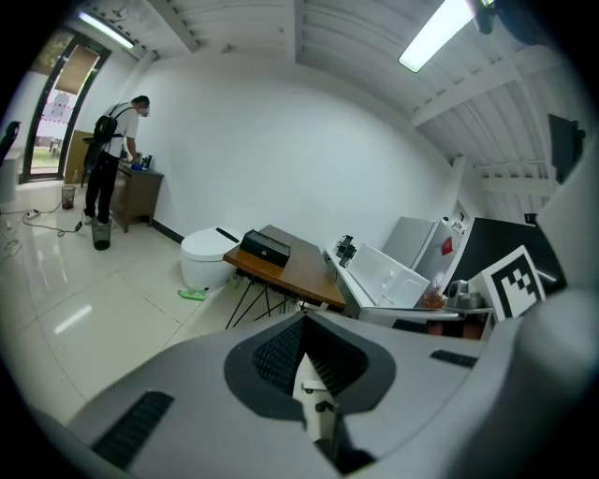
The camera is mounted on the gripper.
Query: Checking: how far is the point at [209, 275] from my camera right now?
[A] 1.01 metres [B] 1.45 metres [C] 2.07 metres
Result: A
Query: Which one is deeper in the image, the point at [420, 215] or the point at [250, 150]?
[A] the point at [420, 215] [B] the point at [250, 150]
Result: A
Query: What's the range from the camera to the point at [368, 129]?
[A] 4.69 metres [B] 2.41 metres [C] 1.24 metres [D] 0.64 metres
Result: C
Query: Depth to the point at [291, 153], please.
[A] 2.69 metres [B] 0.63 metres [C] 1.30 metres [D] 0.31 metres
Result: C
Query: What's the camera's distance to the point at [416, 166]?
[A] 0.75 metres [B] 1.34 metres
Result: B
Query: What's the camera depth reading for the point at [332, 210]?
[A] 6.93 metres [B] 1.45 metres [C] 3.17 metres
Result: B
